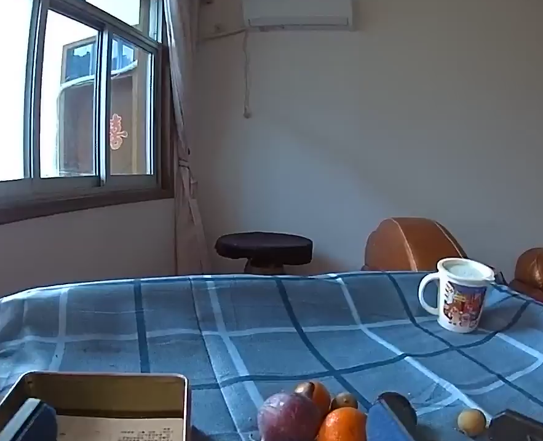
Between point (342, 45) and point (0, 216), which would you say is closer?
point (0, 216)

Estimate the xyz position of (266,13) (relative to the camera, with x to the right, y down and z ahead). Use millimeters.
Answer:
(25, -1531, 2476)

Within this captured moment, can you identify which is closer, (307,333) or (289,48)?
(307,333)

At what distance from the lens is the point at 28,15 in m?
1.219

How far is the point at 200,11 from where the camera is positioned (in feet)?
8.728

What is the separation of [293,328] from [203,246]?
2.179 metres

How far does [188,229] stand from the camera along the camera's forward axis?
254.2 centimetres

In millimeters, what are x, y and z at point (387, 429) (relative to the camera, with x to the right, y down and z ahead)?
(35, 57, 91)

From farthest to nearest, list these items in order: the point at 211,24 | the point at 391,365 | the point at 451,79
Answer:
the point at 211,24 > the point at 451,79 > the point at 391,365

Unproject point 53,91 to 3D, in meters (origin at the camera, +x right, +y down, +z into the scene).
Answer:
(-0.964, -0.649, 1.467)

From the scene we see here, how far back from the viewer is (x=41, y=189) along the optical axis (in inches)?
53.93

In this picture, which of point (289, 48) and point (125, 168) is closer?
point (125, 168)

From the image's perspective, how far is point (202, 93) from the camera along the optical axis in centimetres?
272.6

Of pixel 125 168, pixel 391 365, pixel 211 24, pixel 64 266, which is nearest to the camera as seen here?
pixel 391 365

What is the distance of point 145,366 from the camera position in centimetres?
37.5

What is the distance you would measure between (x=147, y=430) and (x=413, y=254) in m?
1.374

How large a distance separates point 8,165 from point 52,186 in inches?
9.70

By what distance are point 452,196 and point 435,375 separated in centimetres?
241.5

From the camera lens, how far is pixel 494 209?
244.1cm

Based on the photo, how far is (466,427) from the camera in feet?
0.895

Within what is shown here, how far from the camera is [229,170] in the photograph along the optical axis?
274.6 centimetres

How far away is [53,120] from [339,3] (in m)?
2.043

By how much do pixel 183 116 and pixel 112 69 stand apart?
0.634 meters
